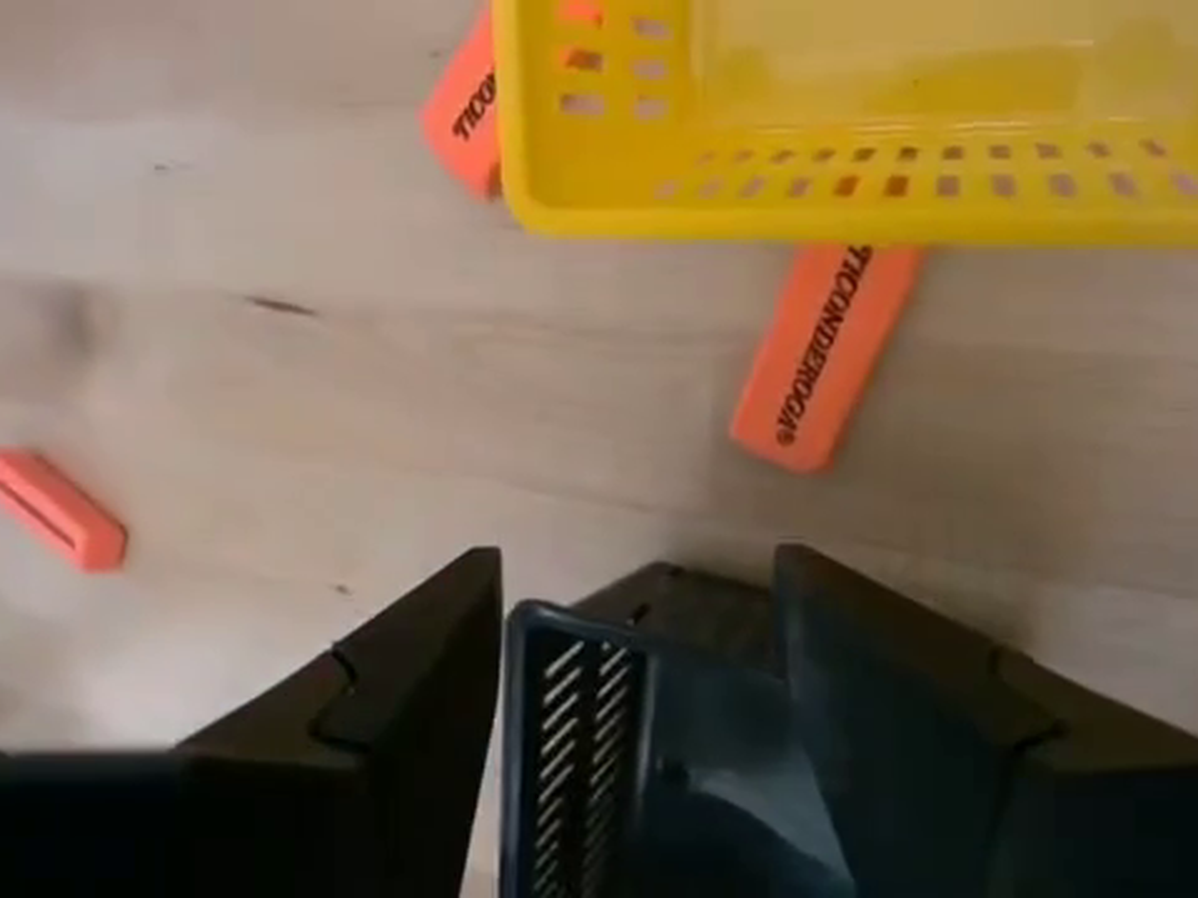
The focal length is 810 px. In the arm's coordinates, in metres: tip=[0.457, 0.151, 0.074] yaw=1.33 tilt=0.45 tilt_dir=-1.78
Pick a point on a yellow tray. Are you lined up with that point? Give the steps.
Yellow tray: at (1149, 123)
Spot straight below the gripper: (773, 418)
Offset right in the image ≈ 0.055 m
Offset up in the image ≈ 0.059 m
Image right, in the arm's axes = (cos(yaw), sin(yaw)) = (cos(1.33), sin(1.33)) = (0.238, 0.971)
Image up, in the arm's axes = (-sin(yaw), cos(yaw)) = (-0.971, 0.238)
Move = offset right · image right + offset up · image up = 0.055 · (0.238, 0.971) + 0.059 · (-0.971, 0.238) = (-0.044, 0.067) m
Goal = tip + move = (0.457, 0.151) + (-0.044, 0.067) = (0.413, 0.218) m
Length of the move = √((-0.044)² + 0.067²) = 0.080 m
Lined up (within 0.02 m)? 0.080 ≥ 0.02, so no
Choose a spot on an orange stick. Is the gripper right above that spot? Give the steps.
Orange stick: at (849, 285)
Spot straight below the gripper: (773, 418)
Offset right in the image ≈ 0.012 m
Offset up in the image ≈ 0.029 m
Image right, in the arm's axes = (cos(yaw), sin(yaw)) = (cos(1.33), sin(1.33)) = (0.238, 0.971)
Image up, in the arm's axes = (-sin(yaw), cos(yaw)) = (-0.971, 0.238)
Move = offset right · image right + offset up · image up = 0.012 · (0.238, 0.971) + 0.029 · (-0.971, 0.238) = (-0.025, 0.019) m
Goal = tip + move = (0.457, 0.151) + (-0.025, 0.019) = (0.432, 0.170) m
Length of the move = √((-0.025)² + 0.019²) = 0.031 m
Lined up (within 0.02 m)? 0.031 ≥ 0.02, so no
